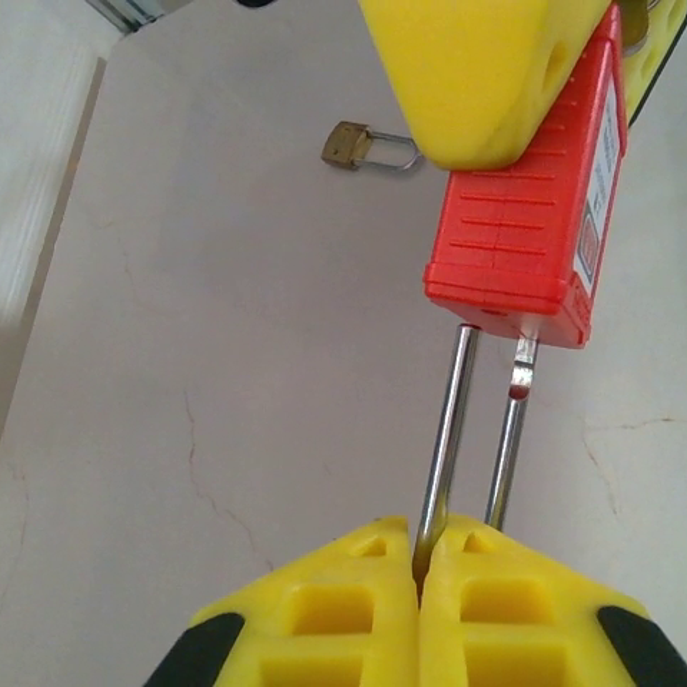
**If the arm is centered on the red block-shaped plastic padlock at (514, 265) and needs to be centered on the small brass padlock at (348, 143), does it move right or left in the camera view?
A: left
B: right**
A

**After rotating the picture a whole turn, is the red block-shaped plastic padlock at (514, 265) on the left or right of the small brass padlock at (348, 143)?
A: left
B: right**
B

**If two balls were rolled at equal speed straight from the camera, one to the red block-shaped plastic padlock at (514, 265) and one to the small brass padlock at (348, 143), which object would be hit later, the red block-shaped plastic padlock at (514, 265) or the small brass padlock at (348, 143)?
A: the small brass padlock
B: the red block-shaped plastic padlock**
A

